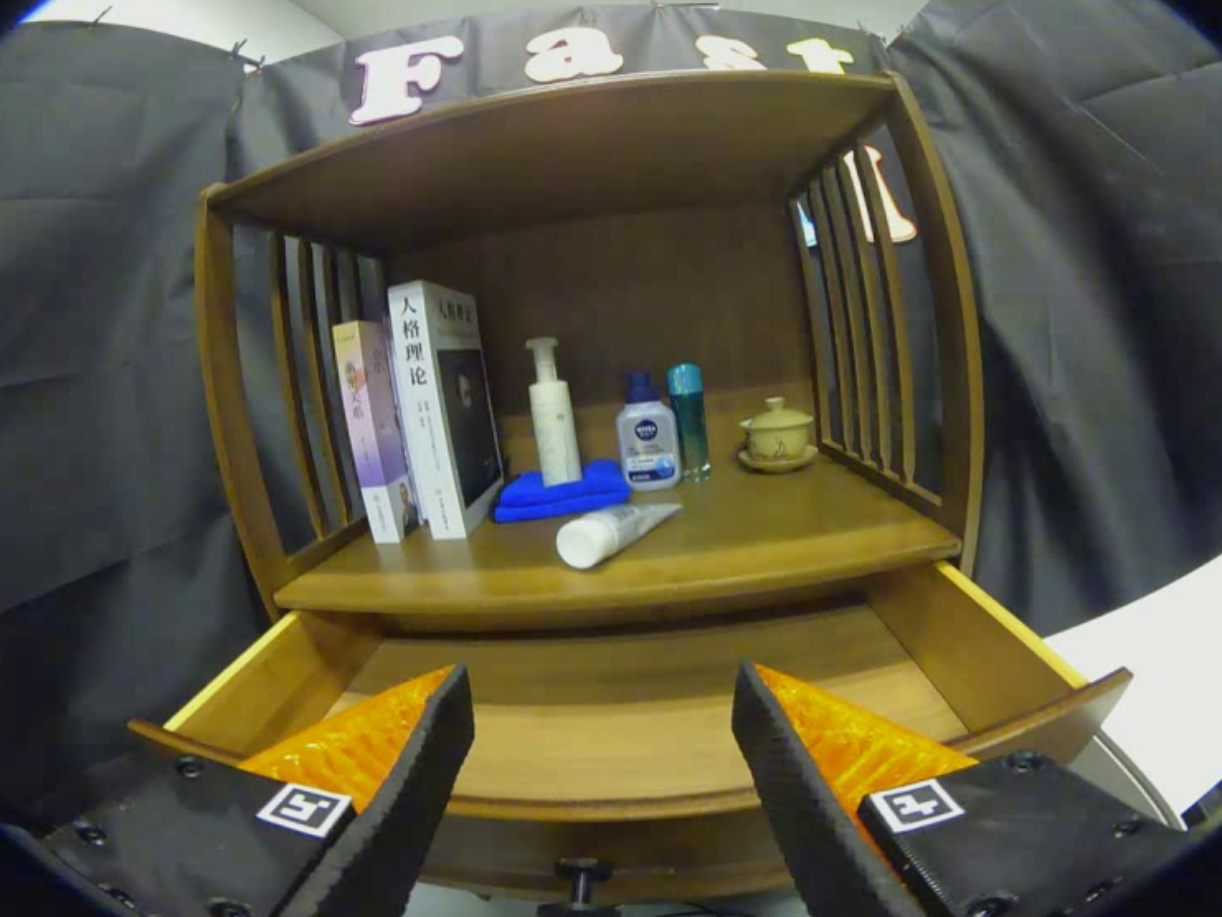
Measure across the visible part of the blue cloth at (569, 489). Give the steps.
Physical size ≈ 12.8 cm
Edges: (497, 501), (624, 480)
Size in pixels = √((624 − 497)² + (501 − 480)²) = 129 px
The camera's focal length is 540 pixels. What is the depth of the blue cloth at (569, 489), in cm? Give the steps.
Distance from the camera = focal length × physical size ÷ size in pixels = 540 × 12.8 ÷ 129 = 53.6 cm
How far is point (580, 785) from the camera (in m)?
0.288
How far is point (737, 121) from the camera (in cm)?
35.3
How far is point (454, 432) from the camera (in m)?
0.497
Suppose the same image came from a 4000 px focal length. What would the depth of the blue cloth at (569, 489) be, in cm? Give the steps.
Distance from the camera = focal length × physical size ÷ size in pixels = 4000 × 12.8 ÷ 129 = 396.9 cm
